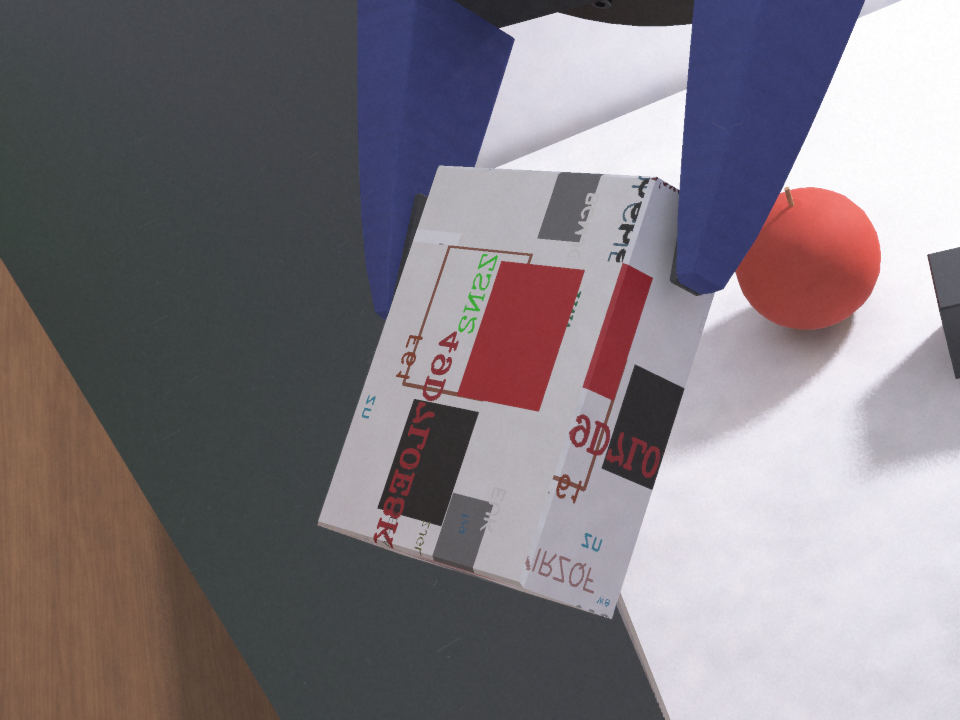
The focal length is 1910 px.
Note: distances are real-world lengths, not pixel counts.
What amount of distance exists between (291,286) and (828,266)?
6.882 feet

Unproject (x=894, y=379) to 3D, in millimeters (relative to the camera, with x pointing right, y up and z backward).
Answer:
(190, -9, -875)

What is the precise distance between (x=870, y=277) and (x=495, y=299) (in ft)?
1.789

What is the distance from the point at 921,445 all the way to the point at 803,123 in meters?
0.498

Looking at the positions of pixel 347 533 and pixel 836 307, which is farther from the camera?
pixel 836 307

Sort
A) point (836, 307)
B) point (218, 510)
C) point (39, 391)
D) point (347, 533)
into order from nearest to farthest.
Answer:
point (347, 533), point (836, 307), point (39, 391), point (218, 510)

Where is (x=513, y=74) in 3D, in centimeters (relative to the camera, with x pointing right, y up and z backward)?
(2.0, 16.7, -111.4)

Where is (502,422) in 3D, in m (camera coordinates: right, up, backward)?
(0.004, -0.012, -0.365)

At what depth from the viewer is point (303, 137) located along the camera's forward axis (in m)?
3.282

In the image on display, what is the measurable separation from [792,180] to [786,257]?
0.496 feet

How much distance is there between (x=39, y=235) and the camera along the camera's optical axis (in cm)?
333.0

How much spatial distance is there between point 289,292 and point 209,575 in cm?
59.8

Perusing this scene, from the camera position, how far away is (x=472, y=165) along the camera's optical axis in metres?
0.437

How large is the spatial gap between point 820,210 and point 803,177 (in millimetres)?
138

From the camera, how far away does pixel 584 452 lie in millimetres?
353

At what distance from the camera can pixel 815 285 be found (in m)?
0.882

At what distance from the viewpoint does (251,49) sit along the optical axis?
142.50 inches

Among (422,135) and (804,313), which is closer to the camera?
(422,135)

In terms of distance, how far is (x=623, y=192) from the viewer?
36.1cm

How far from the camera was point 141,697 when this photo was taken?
1.038 meters

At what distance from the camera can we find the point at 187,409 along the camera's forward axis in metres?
2.765

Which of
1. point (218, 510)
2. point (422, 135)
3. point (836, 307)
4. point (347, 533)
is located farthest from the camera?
point (218, 510)
